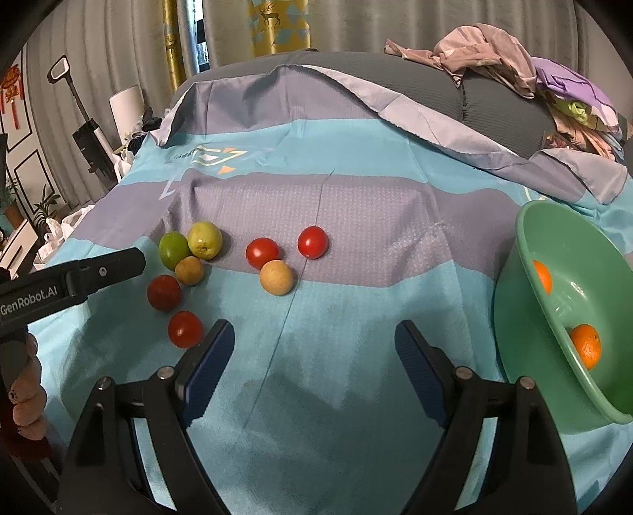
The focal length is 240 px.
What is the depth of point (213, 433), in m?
0.11
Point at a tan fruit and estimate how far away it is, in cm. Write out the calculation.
Pixel: (276, 277)
Opposite edges: (264, 265), (290, 291)
Size in the image = √((290 − 264)² + (291 − 265)²) = 37 px
Real size ≈ 2.9 cm
Distance from the camera = focal length × real size ÷ size in the image = 240 × 2.9 ÷ 37 = 18.8 cm
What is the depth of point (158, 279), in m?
0.18
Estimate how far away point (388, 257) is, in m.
0.20
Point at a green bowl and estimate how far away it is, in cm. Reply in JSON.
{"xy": [526, 246], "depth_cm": 10.4}
